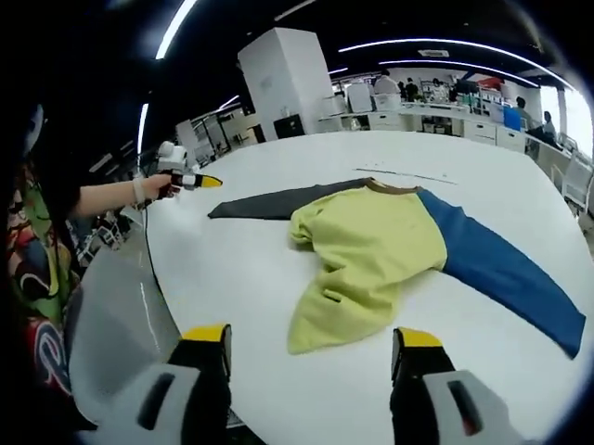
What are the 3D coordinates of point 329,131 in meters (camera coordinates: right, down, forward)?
(0.314, -1.601, 2.639)

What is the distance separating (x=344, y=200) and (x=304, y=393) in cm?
30.5

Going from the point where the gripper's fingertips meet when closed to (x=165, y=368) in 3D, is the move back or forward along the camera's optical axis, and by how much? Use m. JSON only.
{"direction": "back", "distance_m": 0.078}

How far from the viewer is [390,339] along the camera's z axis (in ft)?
0.560

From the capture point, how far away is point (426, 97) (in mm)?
3525

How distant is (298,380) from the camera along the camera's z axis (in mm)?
161

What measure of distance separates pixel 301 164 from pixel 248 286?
0.521m

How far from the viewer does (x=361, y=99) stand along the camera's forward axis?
6.204 feet

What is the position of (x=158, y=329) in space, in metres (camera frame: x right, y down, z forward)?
(-0.273, 0.169, 0.247)

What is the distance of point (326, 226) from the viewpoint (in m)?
0.268

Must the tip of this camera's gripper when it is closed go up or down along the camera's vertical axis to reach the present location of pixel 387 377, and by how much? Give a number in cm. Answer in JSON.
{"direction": "down", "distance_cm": 8.0}

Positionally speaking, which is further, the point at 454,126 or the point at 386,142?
the point at 454,126

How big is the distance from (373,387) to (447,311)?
0.117m

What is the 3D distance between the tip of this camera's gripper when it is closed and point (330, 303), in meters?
0.060

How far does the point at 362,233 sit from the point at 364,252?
1.34 inches

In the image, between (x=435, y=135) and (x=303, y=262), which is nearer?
(x=303, y=262)

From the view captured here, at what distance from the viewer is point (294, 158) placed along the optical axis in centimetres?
77.1

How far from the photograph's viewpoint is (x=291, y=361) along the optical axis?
0.180 metres

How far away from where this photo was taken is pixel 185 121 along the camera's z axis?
13.506 ft

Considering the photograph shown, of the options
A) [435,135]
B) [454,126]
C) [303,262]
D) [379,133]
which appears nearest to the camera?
[303,262]

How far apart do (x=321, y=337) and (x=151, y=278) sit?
0.457 meters

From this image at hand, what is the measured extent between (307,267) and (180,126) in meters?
6.196

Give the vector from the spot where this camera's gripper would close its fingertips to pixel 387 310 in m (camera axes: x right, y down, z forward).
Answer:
(0.071, 0.021, 0.053)

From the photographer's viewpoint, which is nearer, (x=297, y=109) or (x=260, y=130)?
(x=297, y=109)

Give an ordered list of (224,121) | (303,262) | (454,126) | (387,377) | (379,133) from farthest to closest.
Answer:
1. (224,121)
2. (454,126)
3. (379,133)
4. (303,262)
5. (387,377)

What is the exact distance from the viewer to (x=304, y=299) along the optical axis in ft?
0.711

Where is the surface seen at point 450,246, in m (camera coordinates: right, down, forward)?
(0.204, 0.013, 0.227)
